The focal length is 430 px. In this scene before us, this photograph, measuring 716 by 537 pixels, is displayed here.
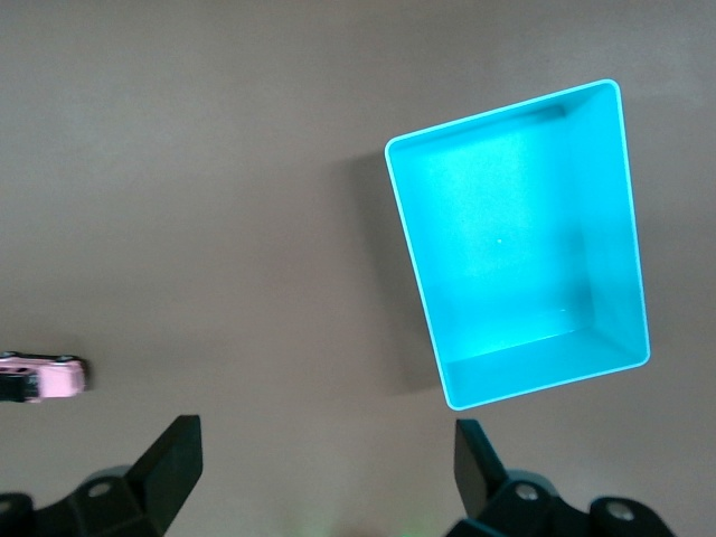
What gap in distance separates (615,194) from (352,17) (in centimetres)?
35.8

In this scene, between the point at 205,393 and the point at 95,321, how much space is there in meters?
0.178

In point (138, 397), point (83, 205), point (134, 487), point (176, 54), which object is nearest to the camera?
point (134, 487)

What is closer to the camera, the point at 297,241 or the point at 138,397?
the point at 297,241

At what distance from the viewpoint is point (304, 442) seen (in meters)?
0.634

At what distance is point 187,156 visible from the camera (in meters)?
0.536

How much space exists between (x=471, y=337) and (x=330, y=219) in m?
0.249

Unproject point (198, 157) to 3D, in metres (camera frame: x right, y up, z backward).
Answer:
(-0.202, 0.141, -0.537)

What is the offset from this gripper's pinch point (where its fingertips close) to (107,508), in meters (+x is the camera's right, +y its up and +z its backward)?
(-0.048, 0.004, 0.064)

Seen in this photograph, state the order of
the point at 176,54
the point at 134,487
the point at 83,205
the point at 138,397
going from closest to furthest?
the point at 134,487
the point at 176,54
the point at 83,205
the point at 138,397

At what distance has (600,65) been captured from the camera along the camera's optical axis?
1.682 feet

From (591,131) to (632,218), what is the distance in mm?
110

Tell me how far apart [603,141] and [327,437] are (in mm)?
524

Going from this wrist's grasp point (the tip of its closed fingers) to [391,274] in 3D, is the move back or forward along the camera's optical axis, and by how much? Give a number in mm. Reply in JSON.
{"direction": "forward", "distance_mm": 410}

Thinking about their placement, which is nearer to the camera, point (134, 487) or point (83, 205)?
point (134, 487)

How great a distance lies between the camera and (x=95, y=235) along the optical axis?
560 millimetres

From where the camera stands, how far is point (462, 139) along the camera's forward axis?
0.531m

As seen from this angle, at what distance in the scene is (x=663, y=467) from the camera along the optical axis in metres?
0.644

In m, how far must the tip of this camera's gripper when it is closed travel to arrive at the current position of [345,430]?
0.497

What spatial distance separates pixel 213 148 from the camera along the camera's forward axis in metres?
0.534

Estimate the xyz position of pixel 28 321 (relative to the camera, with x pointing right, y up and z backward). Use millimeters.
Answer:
(-457, -71, -589)

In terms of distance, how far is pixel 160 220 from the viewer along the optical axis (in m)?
0.556

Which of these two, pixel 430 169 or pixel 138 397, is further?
pixel 138 397

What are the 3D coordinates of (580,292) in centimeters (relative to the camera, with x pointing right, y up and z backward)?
(29.4, -3.0, -57.7)

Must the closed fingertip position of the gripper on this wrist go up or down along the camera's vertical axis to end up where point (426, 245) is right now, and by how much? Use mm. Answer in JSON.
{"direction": "up", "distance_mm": 92}

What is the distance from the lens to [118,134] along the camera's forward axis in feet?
1.739

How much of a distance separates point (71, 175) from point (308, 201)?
0.987 ft
